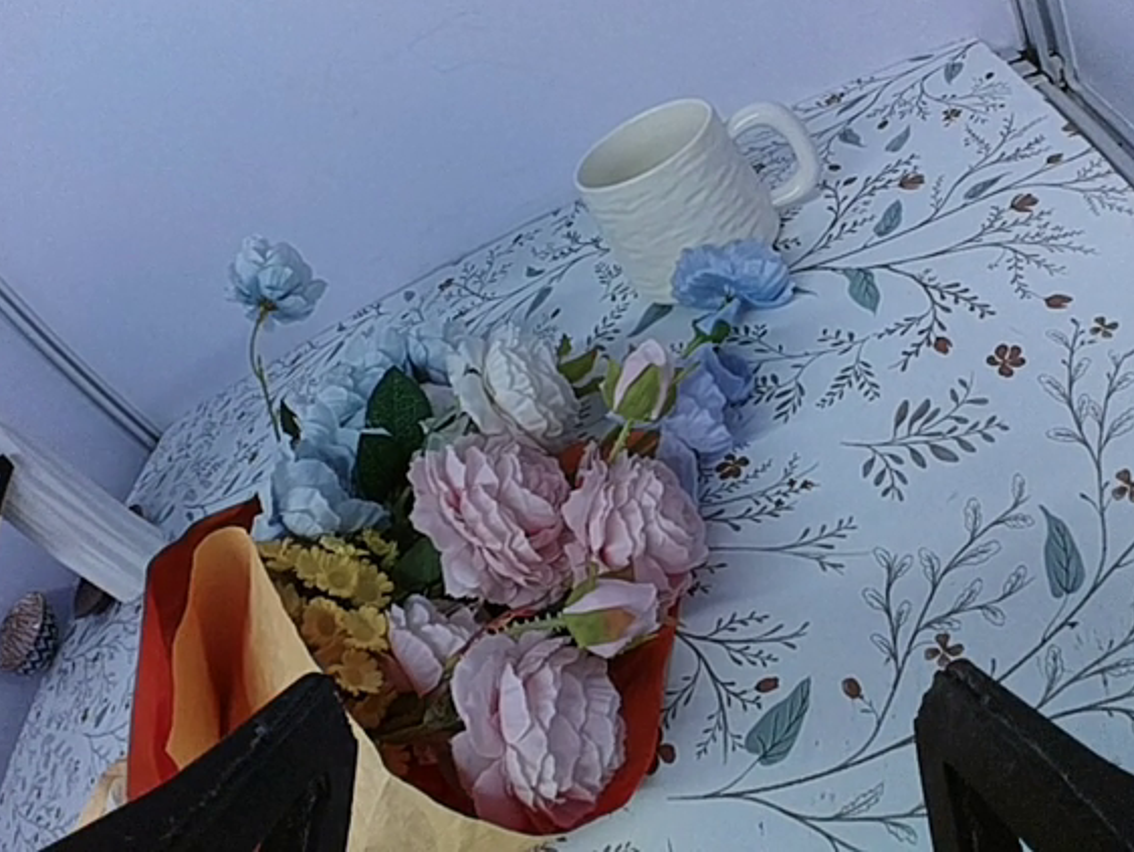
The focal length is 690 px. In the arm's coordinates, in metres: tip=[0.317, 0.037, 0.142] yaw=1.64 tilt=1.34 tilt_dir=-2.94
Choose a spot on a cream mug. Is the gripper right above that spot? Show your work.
Cream mug: pixel (666, 184)
Spot straight below the gripper: (852, 828)
Error right in the image ≈ -0.008 m
Error up in the image ≈ 0.282 m
Image right, in the arm's axes = (cos(yaw), sin(yaw)) = (cos(1.64), sin(1.64)) = (-0.069, 0.998)
Image up, in the arm's axes = (-sin(yaw), cos(yaw)) = (-0.998, -0.069)
Move = error right × image right + error up × image up = -0.008 × (-0.069, 0.998) + 0.282 × (-0.998, -0.069) = (-0.281, -0.027) m
Goal = tip + move = (0.317, 0.037) + (-0.281, -0.027) = (0.036, 0.010) m
Length of the move = √((-0.281)² + (-0.027)²) = 0.282 m
Lined up (within 0.02 m)? 0.282 ≥ 0.02, so no
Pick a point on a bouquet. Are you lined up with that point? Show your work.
Bouquet: pixel (473, 544)
Spot straight below the gripper: (852, 828)
Error right in the image ≈ -0.103 m
Error up in the image ≈ 0.105 m
Image right, in the arm's axes = (cos(yaw), sin(yaw)) = (cos(1.64), sin(1.64)) = (-0.069, 0.998)
Image up, in the arm's axes = (-sin(yaw), cos(yaw)) = (-0.998, -0.069)
Move = error right × image right + error up × image up = -0.103 × (-0.069, 0.998) + 0.105 × (-0.998, -0.069) = (-0.098, -0.110) m
Goal = tip + move = (0.317, 0.037) + (-0.098, -0.110) = (0.219, -0.073) m
Length of the move = √((-0.098)² + (-0.110)²) = 0.147 m
Lined up (within 0.02 m)? 0.147 ≥ 0.02, so no
